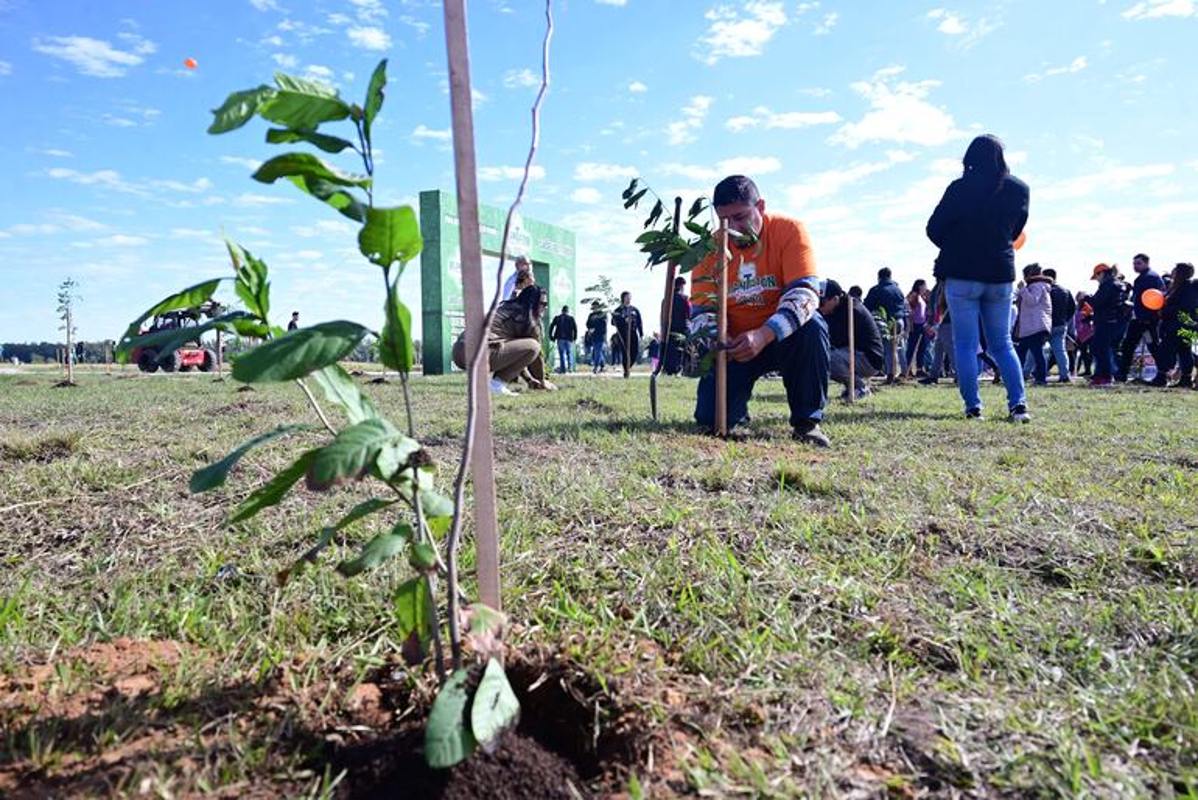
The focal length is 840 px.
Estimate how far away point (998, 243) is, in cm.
517.8
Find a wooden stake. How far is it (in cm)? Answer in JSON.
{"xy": [722, 330], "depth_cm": 417.8}
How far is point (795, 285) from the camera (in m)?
4.15
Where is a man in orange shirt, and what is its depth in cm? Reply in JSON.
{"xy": [763, 312], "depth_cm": 437.6}
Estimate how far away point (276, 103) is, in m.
1.56
